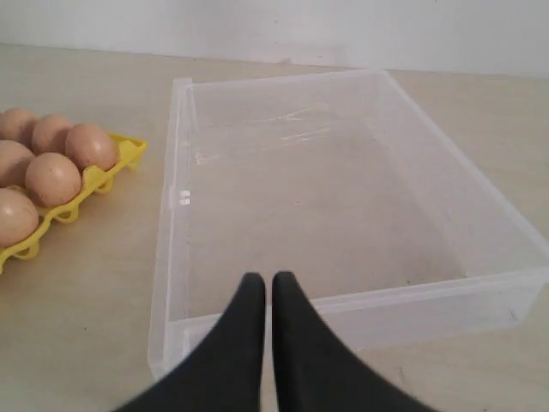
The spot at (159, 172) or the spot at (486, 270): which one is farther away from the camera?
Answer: The spot at (159, 172).
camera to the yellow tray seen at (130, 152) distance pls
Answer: Roughly 0.437 m.
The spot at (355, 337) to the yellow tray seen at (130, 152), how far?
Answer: Roughly 0.288 m.
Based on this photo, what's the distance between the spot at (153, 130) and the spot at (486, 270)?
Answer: Roughly 0.401 m.
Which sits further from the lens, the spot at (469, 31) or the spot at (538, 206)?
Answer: The spot at (469, 31).
